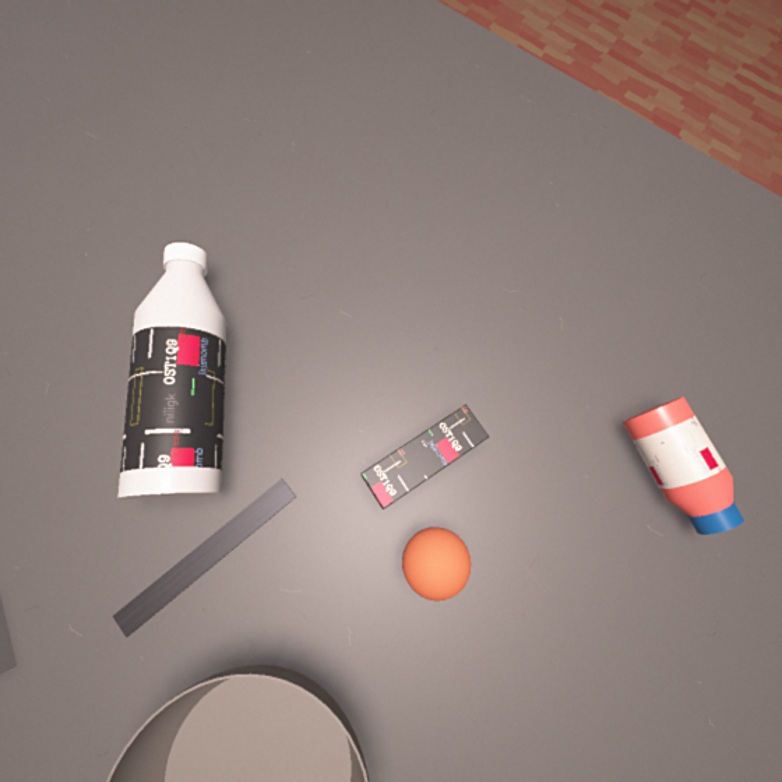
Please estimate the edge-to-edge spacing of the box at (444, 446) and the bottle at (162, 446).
about 0.09 m
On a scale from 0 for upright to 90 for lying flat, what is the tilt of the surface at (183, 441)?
about 57 degrees
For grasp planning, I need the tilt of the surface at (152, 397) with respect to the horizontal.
about 5 degrees
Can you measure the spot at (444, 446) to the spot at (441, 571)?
about 0.08 m
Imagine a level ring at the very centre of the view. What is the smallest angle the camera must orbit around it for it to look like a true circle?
about 16 degrees
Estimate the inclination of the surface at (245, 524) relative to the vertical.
about 89 degrees
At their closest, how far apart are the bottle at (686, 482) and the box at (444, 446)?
about 0.11 m
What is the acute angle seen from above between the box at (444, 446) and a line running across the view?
about 33 degrees
